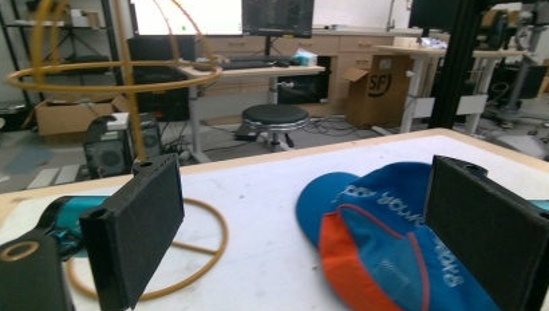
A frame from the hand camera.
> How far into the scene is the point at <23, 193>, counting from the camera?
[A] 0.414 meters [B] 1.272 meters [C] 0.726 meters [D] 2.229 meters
A
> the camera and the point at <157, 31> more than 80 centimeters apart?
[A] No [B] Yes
B
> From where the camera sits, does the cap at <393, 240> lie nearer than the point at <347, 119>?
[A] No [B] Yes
B
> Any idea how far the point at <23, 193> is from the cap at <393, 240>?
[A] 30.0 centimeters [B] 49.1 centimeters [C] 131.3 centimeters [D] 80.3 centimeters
B
